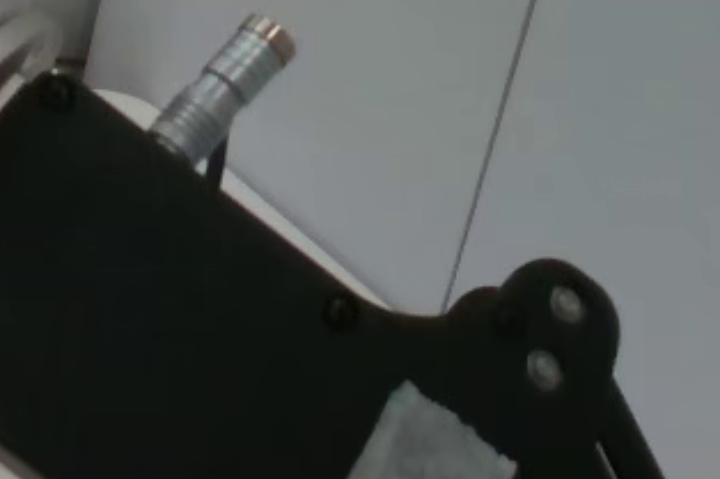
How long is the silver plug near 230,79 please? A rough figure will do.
0.02 m

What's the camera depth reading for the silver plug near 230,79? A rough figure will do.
0.18 m

